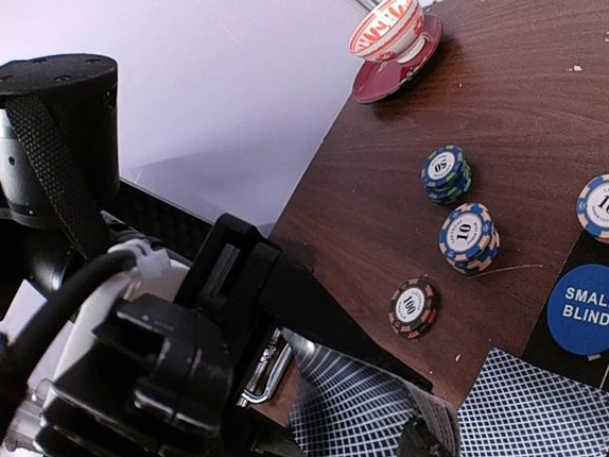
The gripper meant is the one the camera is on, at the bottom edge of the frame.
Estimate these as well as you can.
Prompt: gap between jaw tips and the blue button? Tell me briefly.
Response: Estimated at 155 millimetres.

